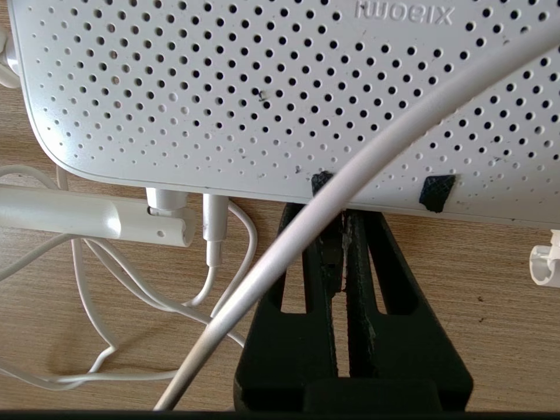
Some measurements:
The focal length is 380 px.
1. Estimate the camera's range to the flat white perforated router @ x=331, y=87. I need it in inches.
Roughly 4in from the viewpoint.
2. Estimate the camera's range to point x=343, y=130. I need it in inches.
Roughly 4in from the viewpoint.
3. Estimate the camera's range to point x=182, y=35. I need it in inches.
Roughly 4in from the viewpoint.
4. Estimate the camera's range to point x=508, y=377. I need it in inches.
Roughly 7in from the viewpoint.
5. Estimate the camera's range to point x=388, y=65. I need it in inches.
Roughly 4in from the viewpoint.
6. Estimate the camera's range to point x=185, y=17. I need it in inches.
Roughly 4in from the viewpoint.
